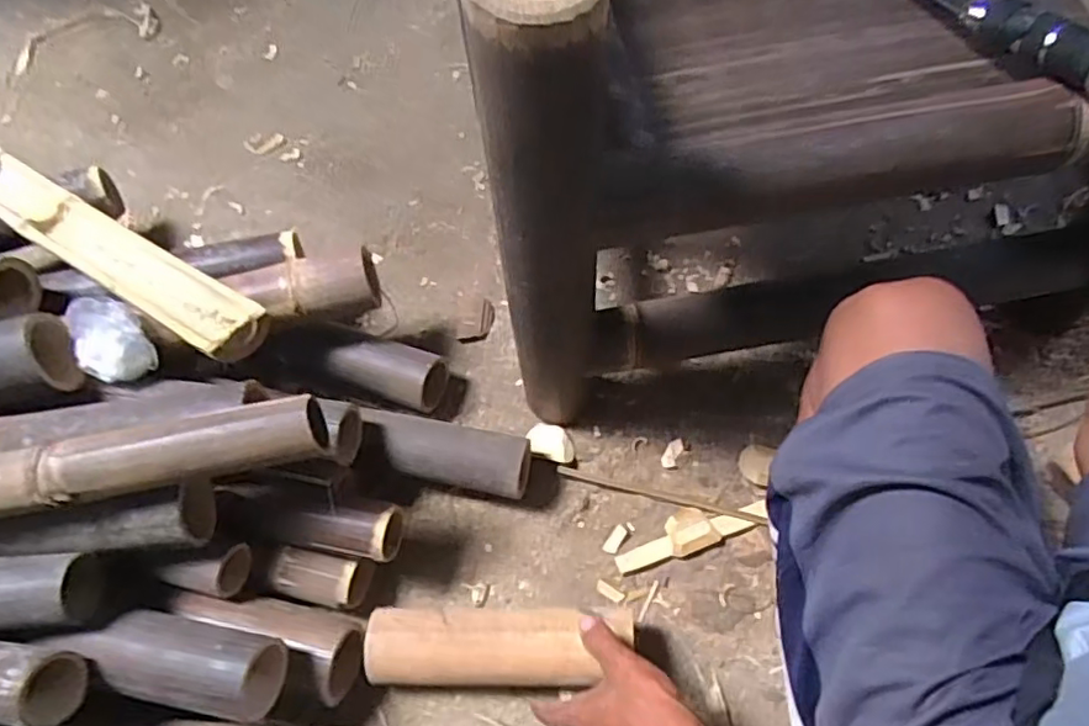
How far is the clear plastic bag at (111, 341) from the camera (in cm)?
65.9
